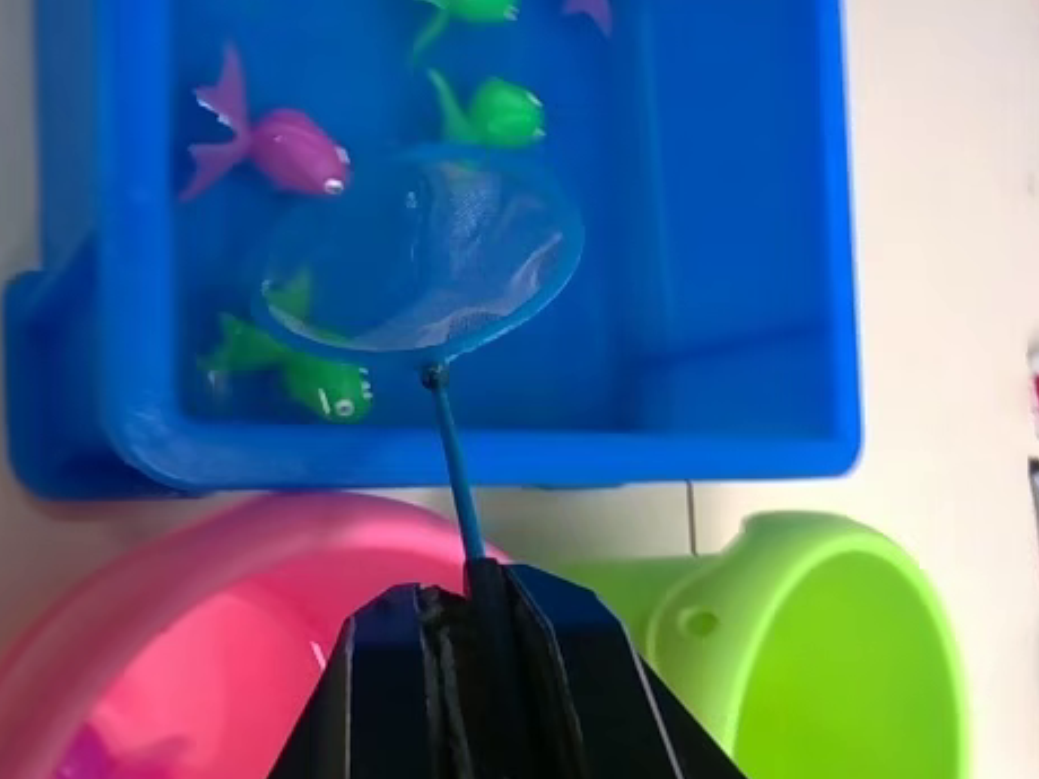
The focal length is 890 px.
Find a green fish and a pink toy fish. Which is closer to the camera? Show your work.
Green fish: at (507, 114), depth ≈ 24.3 cm
Pink toy fish: at (285, 143), depth ≈ 20.1 cm
Depths: 20.1 < 24.3
Closer to the camera: pink toy fish
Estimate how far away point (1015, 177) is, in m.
0.466
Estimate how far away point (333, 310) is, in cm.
16.7
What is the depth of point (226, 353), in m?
0.200
